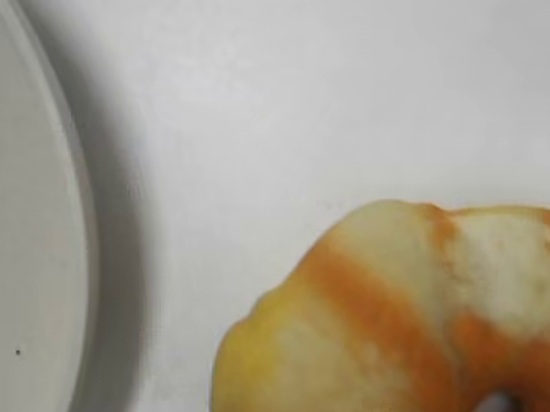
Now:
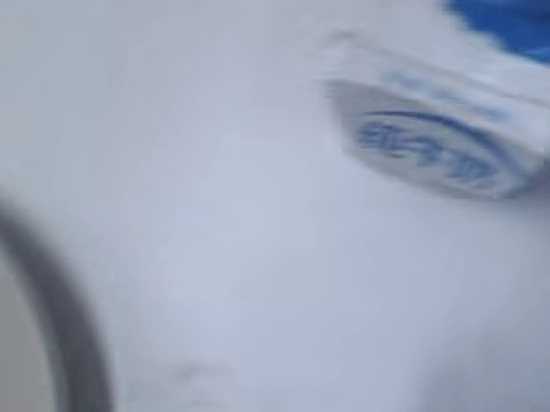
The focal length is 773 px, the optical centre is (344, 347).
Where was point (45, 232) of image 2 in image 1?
[90, 52]
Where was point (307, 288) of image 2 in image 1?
hidden
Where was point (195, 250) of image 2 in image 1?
[322, 188]
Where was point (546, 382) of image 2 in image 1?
out of view
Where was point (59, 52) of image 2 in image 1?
out of view
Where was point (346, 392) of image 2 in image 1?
out of view
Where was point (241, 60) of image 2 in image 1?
out of view
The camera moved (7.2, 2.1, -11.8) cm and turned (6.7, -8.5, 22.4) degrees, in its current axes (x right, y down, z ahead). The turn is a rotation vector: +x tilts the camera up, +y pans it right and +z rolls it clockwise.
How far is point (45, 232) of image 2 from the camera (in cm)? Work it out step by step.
In image 1: (90, 52)
Lens distortion: small
With the camera's turn undone = (90, 52) rotated by (-6.7, 8.5, -22.4) degrees = (146, 248)
Shift in x = 146 - 45 = 101 px
Pixels from centre = 146 - 344 = -198 px
Depth = (focal length * move right - pixels from centre * move ahead) / shift = (773 * 7.2 - (-198) * (-11.8)) / 101 = (5565.6 - 2336.4) / 101 = 3229.2 / 101 = 32.0 cm
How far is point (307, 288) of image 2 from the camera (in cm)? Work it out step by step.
In image 1: hidden, so can't triangulate
Estimated depth ≈ 30.5 cm
